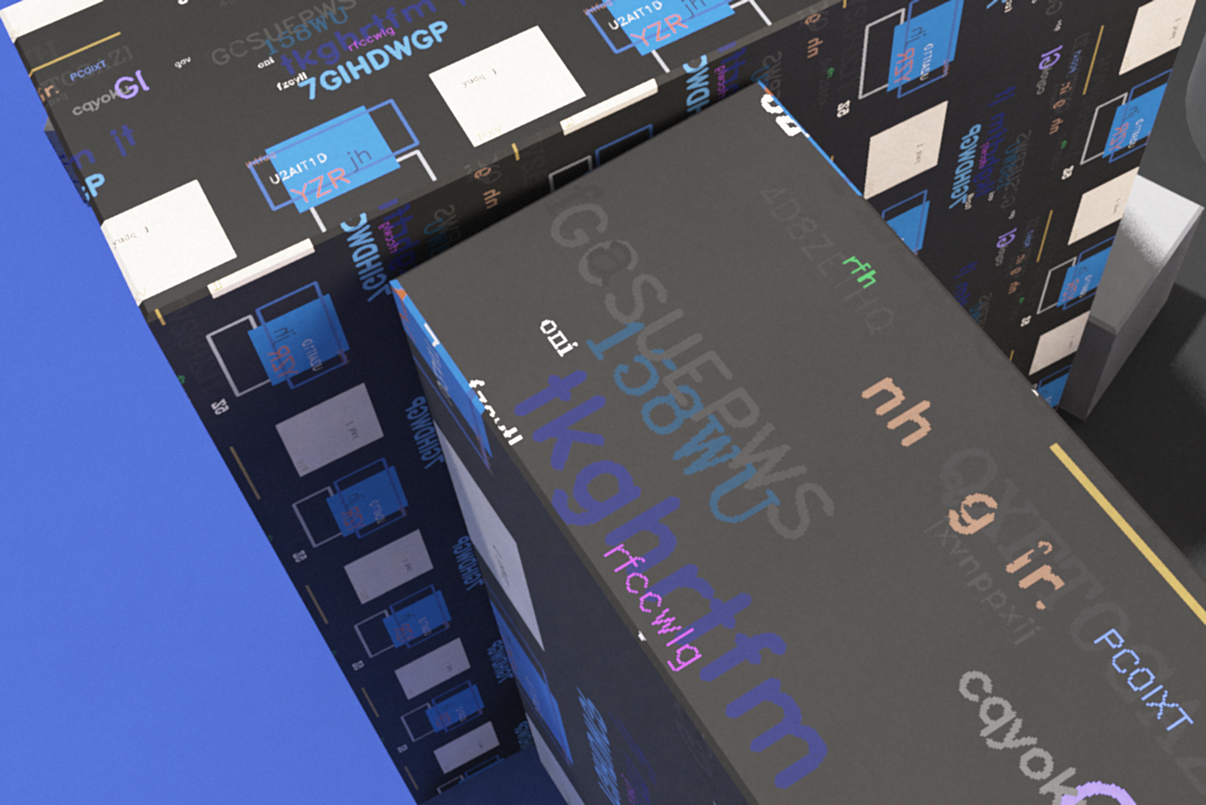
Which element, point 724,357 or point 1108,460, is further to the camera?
point 1108,460

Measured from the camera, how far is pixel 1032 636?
195mm

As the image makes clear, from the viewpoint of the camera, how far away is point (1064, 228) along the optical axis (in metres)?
0.326

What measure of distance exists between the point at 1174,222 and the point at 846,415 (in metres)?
0.236

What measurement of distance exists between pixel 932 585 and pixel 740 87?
78mm

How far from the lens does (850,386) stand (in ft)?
0.698

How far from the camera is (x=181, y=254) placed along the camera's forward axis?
220 mm

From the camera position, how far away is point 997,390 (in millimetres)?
211

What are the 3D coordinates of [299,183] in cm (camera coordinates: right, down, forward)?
(-4.0, -2.9, 22.4)

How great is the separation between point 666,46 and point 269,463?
8.5 centimetres

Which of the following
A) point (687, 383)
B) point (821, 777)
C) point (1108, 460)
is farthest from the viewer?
point (1108, 460)

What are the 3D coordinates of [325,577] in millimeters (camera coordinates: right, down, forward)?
(-47, 30, 291)

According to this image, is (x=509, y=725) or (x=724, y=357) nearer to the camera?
(x=724, y=357)

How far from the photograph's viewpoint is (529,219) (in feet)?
0.749

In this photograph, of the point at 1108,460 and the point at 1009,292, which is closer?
the point at 1009,292

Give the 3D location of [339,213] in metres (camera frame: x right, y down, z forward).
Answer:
(-0.034, -0.024, 0.221)

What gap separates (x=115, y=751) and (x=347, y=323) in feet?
0.713

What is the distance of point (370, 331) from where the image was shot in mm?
241

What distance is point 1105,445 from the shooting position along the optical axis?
0.436 m

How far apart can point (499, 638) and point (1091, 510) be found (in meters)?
0.169

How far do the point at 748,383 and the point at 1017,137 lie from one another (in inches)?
3.95

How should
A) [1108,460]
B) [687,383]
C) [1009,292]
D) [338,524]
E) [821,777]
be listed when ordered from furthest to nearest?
1. [1108,460]
2. [1009,292]
3. [338,524]
4. [687,383]
5. [821,777]

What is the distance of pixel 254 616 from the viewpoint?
1.409ft
